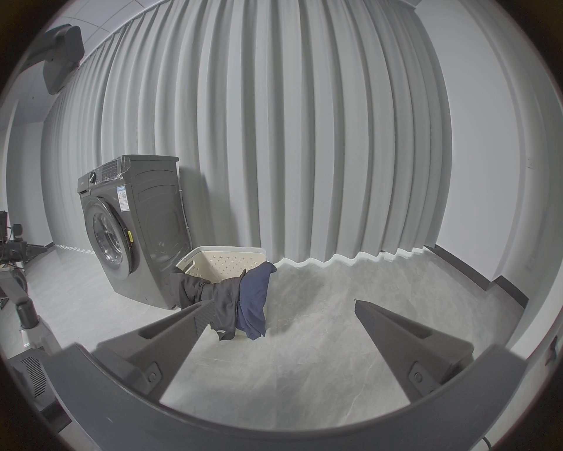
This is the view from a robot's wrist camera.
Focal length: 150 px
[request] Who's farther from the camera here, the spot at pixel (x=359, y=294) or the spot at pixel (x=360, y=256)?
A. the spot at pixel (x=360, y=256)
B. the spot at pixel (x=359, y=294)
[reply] A.
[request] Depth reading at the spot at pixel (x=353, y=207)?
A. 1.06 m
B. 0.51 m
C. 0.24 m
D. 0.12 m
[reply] A.
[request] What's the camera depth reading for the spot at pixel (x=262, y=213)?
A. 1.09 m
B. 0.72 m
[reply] A.
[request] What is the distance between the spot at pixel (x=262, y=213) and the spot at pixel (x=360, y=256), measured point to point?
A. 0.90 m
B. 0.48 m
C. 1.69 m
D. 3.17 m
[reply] A.
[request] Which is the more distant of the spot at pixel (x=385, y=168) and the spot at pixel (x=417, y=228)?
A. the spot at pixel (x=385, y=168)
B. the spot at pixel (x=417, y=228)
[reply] B.
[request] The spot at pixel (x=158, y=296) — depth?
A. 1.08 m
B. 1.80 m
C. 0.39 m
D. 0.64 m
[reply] D.
